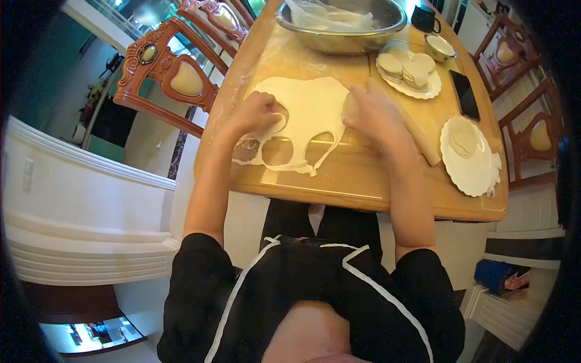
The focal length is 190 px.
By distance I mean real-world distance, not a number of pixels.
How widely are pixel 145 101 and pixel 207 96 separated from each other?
0.323 metres

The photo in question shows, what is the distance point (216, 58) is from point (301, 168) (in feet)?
2.651

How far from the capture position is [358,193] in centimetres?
34.1

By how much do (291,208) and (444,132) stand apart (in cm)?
55.6

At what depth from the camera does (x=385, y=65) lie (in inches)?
12.59

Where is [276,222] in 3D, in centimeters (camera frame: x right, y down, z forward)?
(-3.8, 14.8, 66.2)

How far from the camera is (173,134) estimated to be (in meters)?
1.611

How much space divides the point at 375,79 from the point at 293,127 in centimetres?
23.6

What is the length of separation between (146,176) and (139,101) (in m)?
0.823

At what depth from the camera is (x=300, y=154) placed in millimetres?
374

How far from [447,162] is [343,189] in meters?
0.237

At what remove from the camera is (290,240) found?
33.5cm

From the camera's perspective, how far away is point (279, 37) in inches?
18.89

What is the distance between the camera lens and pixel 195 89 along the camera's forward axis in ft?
2.244

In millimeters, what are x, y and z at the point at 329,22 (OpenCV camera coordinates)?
(97, -370, 303)

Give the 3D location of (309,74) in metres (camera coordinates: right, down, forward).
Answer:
(0.057, -0.274, 0.417)

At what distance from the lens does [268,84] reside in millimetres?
441

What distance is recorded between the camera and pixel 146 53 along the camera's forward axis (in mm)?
426
